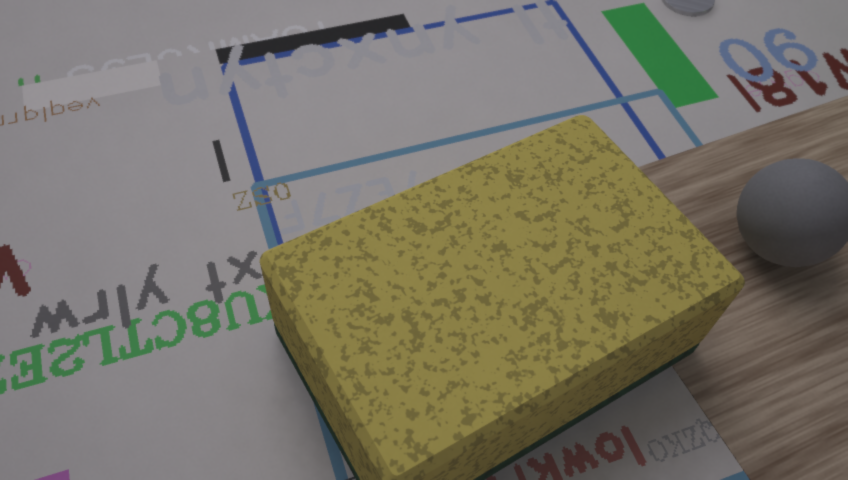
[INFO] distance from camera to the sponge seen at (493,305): 170 mm.
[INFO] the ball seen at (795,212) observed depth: 204 mm.
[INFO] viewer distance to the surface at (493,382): 159 mm.
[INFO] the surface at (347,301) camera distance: 168 mm.
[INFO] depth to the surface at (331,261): 174 mm.
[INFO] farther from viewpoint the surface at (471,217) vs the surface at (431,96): The surface at (431,96).
